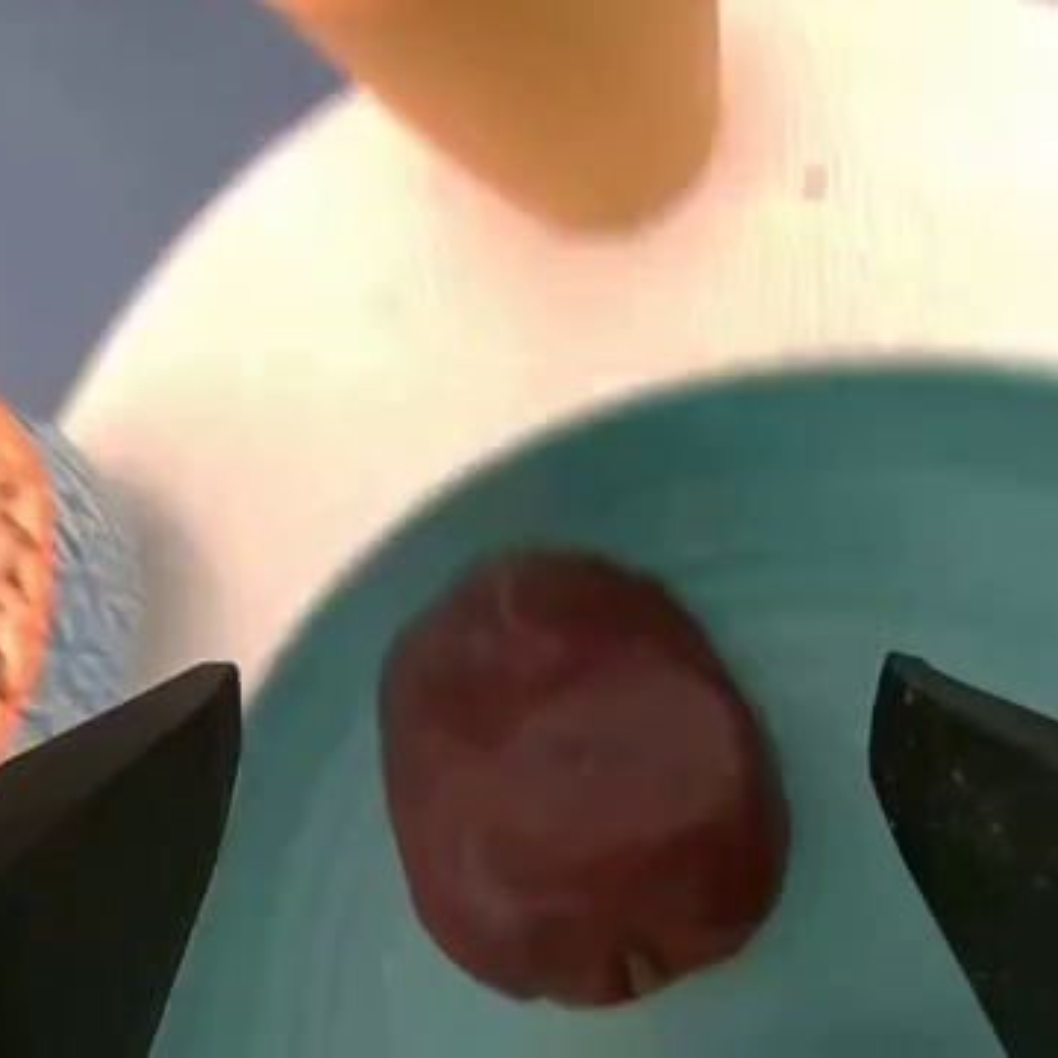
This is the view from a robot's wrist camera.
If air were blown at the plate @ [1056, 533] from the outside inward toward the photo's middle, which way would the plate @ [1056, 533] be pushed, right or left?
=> left
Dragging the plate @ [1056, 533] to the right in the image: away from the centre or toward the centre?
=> away from the centre
